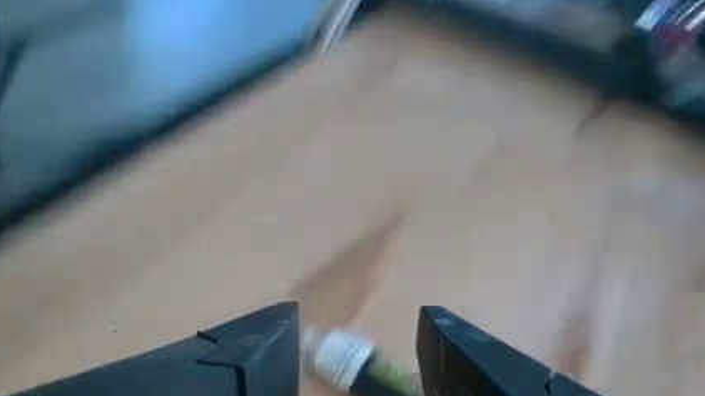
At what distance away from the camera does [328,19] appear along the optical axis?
0.445 metres

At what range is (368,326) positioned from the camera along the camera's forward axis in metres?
0.242

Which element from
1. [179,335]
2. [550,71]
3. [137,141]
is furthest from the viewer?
[550,71]

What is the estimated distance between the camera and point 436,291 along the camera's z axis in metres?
0.270

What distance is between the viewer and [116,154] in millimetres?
299

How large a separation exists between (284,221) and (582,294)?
162 mm

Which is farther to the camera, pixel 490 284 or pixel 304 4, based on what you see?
pixel 304 4

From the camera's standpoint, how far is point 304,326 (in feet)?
0.768

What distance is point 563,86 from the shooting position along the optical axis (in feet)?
1.651

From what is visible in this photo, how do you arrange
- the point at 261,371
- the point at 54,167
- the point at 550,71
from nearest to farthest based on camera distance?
the point at 261,371, the point at 54,167, the point at 550,71

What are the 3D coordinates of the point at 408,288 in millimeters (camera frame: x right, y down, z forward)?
(27, 45, 267)

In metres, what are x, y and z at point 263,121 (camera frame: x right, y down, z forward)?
(-0.060, -0.050, 0.360)

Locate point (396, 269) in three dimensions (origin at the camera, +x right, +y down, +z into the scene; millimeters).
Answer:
(22, 37, 275)

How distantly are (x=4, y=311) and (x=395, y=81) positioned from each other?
331 mm

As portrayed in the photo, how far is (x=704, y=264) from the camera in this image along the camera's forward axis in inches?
13.41

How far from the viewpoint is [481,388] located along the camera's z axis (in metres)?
0.074

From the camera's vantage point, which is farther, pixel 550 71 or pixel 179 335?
pixel 550 71

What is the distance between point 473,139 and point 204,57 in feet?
0.690

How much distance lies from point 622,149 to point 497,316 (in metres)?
0.244

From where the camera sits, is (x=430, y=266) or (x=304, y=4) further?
(x=304, y=4)

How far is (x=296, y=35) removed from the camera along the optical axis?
0.482 m

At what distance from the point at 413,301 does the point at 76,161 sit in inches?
7.69

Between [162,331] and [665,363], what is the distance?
23.6cm
